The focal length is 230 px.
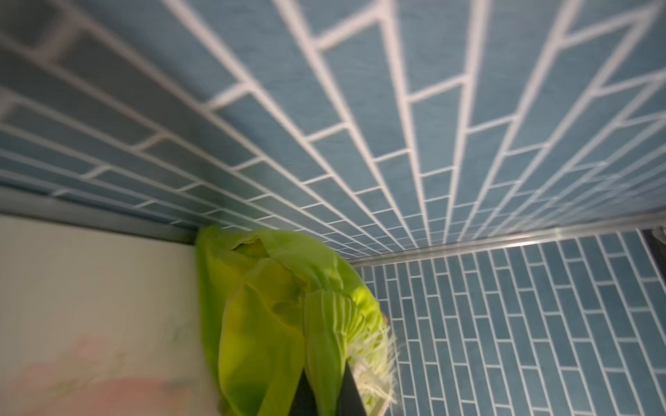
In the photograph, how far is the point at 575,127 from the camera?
202 mm

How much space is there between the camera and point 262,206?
320 millimetres

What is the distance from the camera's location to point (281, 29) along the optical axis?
107 millimetres

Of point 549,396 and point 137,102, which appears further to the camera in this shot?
point 549,396

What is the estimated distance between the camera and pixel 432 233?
0.559m

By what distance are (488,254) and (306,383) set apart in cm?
81.6

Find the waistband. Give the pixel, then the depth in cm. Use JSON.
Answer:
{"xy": [326, 381], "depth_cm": 7.5}

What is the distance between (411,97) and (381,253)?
0.717 m

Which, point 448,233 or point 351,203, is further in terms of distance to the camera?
point 448,233

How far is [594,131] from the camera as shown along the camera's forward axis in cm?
21.1

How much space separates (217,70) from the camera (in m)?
0.127

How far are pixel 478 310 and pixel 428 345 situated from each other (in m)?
0.184

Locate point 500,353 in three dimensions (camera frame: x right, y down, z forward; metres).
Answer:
(0.502, 0.344, 0.666)

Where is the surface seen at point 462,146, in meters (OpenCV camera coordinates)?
(0.128, -0.068, 0.217)

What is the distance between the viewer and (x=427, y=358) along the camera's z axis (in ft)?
2.449

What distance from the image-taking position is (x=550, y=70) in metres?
0.142

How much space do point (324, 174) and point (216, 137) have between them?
11.0cm

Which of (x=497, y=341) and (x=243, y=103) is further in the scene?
(x=497, y=341)

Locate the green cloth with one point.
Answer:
(270, 306)
